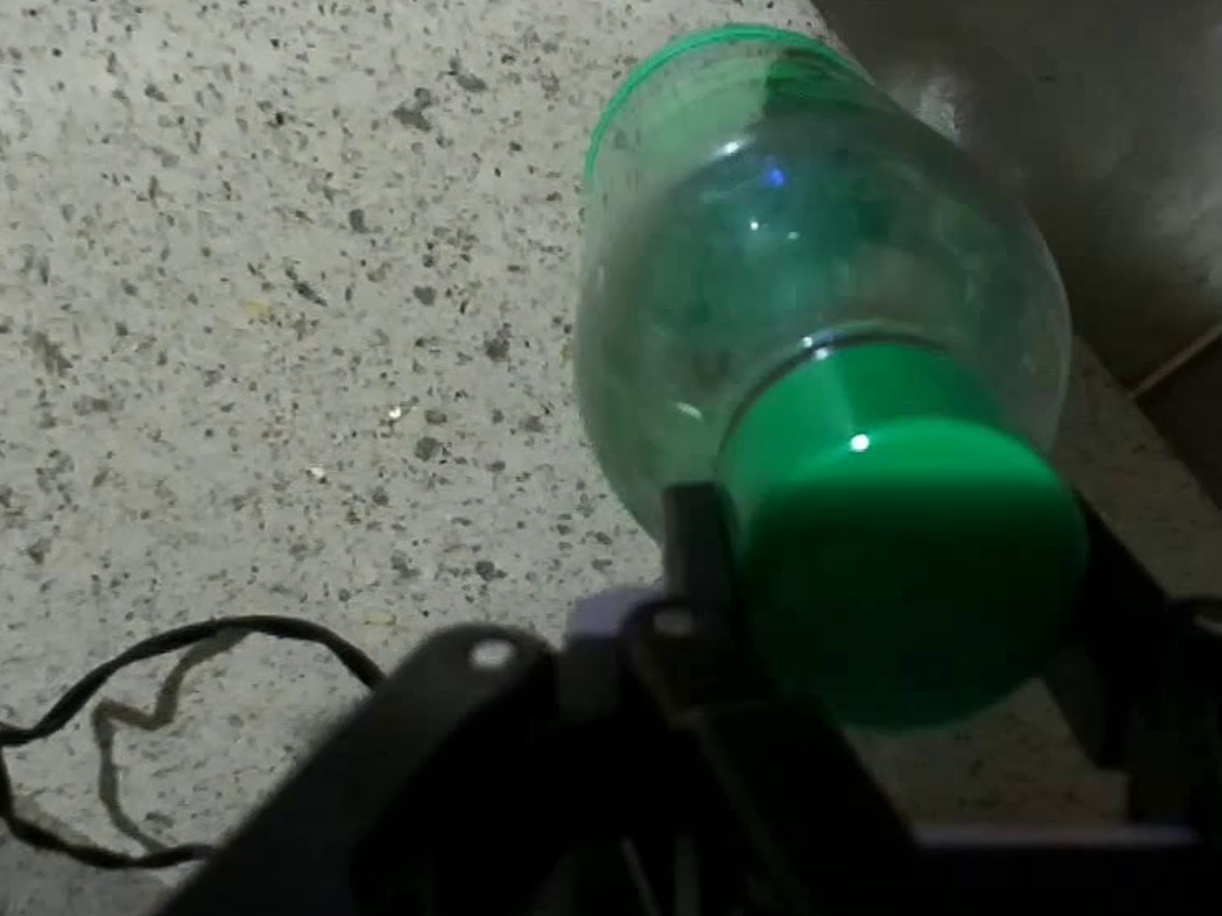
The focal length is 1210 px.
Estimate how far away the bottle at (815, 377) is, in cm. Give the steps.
Real span ≈ 7.9 cm
Edge pixels: (578, 393), (1069, 360)
Apparent span = √((1069 − 578)² + (393 − 360)²) = 492 px
Distance = focal length × real span / apparent span = 1210 × 7.9 / 492 = 19.4 cm
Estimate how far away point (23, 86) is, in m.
0.36
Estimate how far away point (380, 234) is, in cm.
39.1
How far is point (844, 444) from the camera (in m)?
0.14
